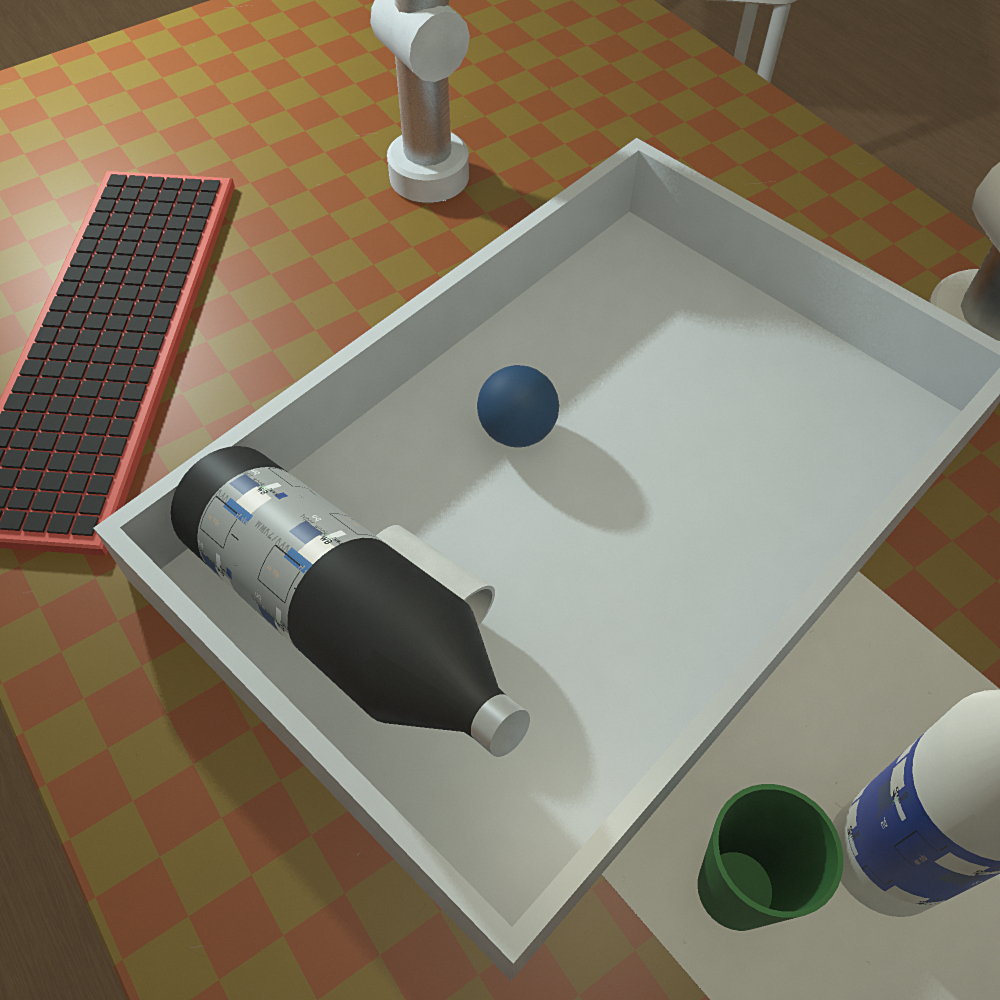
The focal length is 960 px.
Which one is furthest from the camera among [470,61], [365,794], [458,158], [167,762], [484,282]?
[470,61]

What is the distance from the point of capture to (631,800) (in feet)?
1.863

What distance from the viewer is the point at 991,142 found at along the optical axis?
2.186 metres

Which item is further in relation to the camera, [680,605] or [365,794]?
[680,605]

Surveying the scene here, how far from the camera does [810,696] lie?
2.241 feet

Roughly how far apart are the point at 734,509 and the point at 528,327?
0.832 ft

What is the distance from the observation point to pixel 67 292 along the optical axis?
2.864 feet

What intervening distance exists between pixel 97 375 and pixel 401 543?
336 mm

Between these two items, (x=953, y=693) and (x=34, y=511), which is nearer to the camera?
(x=953, y=693)

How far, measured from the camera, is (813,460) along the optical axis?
794 mm

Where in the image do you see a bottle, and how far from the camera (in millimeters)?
[344, 598], 565 millimeters

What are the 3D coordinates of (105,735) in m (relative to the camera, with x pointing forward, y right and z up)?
(0.664, -0.273, -0.163)

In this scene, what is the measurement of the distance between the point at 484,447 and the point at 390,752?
0.873 ft

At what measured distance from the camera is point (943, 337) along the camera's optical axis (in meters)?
0.790

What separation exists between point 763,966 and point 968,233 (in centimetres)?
72.5

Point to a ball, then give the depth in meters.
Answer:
(518, 406), 0.747 meters

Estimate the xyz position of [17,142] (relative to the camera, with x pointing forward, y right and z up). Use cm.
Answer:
(101.7, -51.1, 37.9)

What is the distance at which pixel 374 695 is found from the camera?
546mm

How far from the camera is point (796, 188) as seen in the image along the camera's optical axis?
0.986 metres
